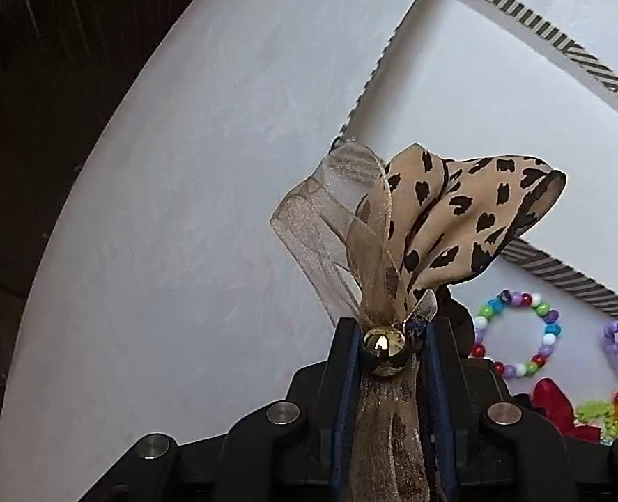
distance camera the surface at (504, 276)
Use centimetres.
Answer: 27.0 cm
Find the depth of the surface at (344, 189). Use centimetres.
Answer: 12.0 cm
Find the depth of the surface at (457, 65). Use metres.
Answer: 0.311 m
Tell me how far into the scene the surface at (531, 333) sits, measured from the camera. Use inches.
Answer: 10.4 in
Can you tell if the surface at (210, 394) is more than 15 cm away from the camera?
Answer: yes
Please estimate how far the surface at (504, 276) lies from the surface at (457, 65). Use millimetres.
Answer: 177 mm
